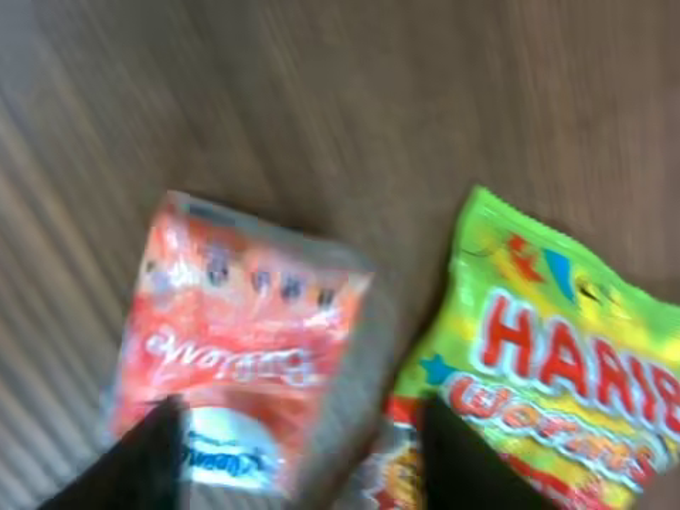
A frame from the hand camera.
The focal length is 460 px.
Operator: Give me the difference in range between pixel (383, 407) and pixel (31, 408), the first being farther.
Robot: Depth difference is 44 mm.
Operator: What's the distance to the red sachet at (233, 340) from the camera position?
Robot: It's roughly 114 mm from the lens.
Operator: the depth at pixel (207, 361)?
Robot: 115 mm.
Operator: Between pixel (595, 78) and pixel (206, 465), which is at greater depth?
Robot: Pixel (595, 78).
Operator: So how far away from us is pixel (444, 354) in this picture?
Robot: I'd estimate 149 mm.
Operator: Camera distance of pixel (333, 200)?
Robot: 143 mm from the camera.
